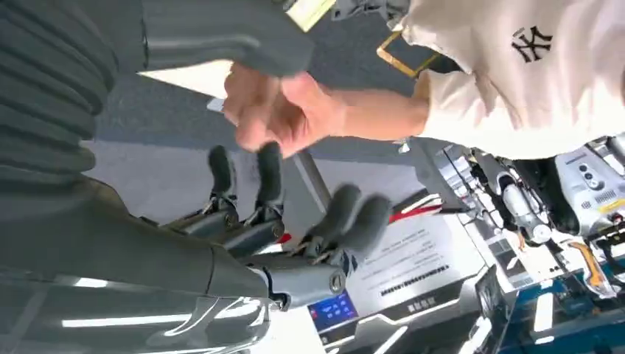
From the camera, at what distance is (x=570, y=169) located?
151.2 centimetres

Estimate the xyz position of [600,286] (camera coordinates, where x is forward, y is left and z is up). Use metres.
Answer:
(1.473, -1.339, -0.499)

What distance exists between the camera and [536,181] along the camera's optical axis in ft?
5.30

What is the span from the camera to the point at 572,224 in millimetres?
1492

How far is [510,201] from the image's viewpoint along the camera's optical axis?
1600 millimetres

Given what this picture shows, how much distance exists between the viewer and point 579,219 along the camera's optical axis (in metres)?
1.47

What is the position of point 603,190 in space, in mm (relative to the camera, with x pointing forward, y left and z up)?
(1448, -1335, -51)

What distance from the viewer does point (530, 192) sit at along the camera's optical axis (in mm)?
1617

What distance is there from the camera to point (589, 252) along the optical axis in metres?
1.51

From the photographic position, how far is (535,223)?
153.9cm

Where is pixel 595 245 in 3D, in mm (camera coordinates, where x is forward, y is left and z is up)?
(1517, -1360, -316)

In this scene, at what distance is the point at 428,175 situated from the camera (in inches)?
132.34
